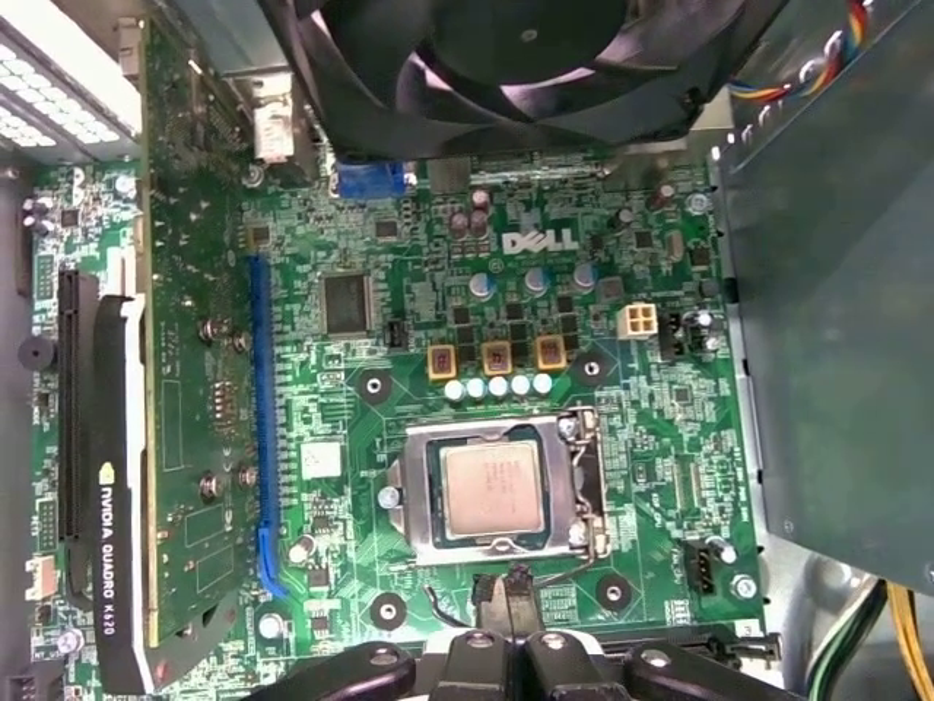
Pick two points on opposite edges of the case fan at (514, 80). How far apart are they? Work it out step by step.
Physical size ≈ 9.4 cm
Edge pixels: (298, 80), (727, 80)
Size in pixels = 727 − 298 = 429 px
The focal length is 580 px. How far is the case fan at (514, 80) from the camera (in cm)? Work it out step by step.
Depth = focal length × physical size ÷ size in pixels = 580 × 9.4 ÷ 429 = 12.7 cm
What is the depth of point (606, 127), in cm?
15.0
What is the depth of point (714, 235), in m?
0.205
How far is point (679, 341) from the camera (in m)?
0.195
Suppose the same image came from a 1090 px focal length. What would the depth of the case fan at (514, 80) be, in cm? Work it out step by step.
Depth = focal length × physical size ÷ size in pixels = 1090 × 9.4 ÷ 429 = 23.9 cm
